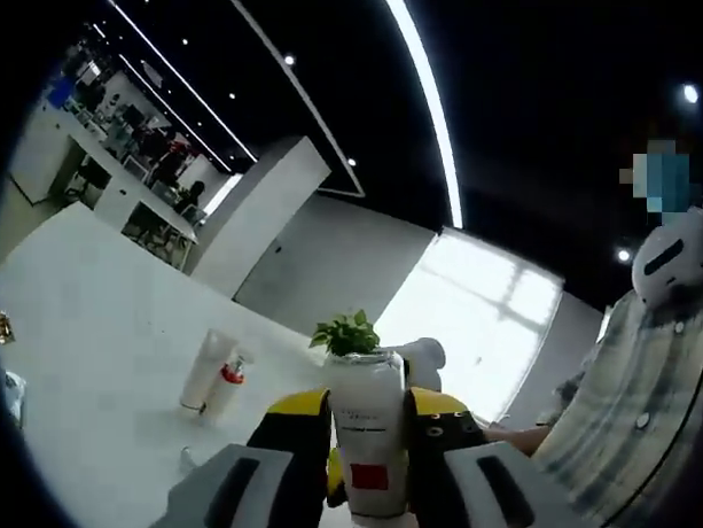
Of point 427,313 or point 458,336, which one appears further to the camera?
point 427,313

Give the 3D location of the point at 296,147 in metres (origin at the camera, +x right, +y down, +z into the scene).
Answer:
(-0.689, -1.437, 2.692)

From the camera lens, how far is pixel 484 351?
2101 mm

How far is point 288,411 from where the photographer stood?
0.269 feet

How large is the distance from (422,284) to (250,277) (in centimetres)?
266.5

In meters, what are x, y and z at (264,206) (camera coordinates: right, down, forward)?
(-1.054, -0.705, 2.738)

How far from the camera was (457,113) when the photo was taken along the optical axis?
1645 mm

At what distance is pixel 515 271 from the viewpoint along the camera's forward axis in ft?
7.726

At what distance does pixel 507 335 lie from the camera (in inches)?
81.75

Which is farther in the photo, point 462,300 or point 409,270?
point 409,270

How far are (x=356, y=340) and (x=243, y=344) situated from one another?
1.794ft

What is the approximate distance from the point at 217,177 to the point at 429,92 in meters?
5.508

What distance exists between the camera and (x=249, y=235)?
108.62 inches

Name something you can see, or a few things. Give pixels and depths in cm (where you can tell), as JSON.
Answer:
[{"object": "white bottle", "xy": [367, 448], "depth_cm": 8.3}, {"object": "white tabletop", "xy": [91, 356]}, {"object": "grey plaid shirt", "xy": [630, 413]}]

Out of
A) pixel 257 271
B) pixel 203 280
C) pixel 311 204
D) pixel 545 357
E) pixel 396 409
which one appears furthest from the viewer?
pixel 311 204

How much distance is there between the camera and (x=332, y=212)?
379.5cm

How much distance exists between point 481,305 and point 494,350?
0.522 metres

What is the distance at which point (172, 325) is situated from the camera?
515 millimetres
